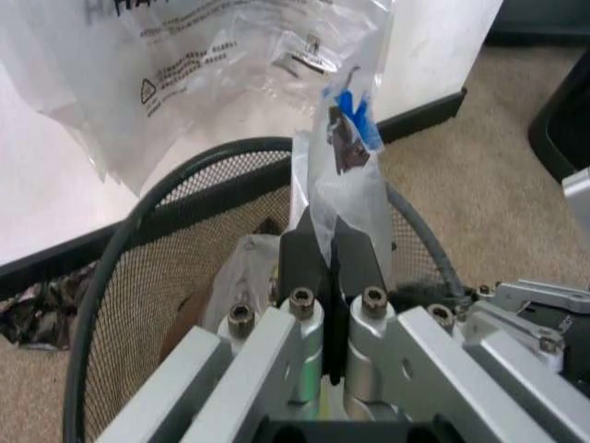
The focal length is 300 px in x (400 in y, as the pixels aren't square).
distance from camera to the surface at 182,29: 263 mm
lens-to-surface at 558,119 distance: 602 mm
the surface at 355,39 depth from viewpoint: 290 mm
